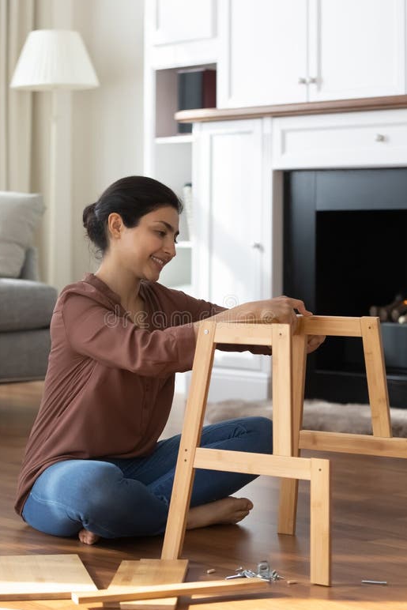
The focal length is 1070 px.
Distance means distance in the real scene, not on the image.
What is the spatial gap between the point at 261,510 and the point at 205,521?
248mm

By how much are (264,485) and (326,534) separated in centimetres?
92

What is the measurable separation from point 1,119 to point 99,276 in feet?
10.8

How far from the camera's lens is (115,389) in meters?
2.13

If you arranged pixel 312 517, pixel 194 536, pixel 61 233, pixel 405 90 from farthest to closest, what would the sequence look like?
pixel 61 233 > pixel 405 90 > pixel 194 536 > pixel 312 517

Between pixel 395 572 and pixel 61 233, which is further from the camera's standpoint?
pixel 61 233

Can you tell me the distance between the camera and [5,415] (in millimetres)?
3952

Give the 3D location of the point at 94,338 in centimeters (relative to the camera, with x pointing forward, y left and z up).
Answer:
(204, 21, -6)

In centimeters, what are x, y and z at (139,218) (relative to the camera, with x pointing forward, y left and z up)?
(215, 13, 17)

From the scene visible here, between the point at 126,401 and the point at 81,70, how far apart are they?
10.1 ft

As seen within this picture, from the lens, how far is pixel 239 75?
4093 millimetres

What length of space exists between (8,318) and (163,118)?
1309mm

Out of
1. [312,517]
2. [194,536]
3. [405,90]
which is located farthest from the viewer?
[405,90]

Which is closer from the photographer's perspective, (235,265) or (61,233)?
(235,265)

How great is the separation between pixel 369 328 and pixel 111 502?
1.94 feet

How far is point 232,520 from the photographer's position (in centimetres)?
228

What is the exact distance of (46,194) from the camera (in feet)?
18.0

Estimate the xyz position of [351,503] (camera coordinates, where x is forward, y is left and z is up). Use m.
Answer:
(2.49, -0.34, -0.46)

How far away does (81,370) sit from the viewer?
215 cm

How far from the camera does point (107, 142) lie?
213 inches

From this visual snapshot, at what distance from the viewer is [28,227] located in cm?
423

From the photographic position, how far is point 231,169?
410 cm
